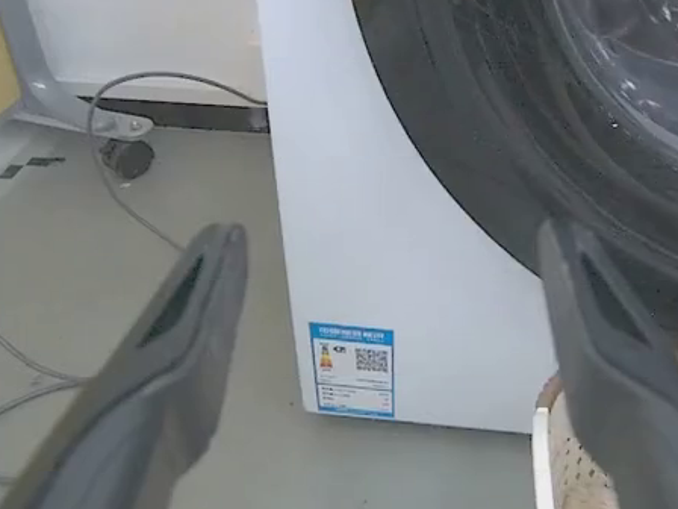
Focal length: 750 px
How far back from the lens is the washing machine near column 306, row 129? 19.1 in
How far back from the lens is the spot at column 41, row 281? 36.0 in
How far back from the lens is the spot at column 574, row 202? 17.2 in
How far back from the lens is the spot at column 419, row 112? 16.7 in
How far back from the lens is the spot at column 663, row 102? 17.6 in
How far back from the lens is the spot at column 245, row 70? 43.2 in
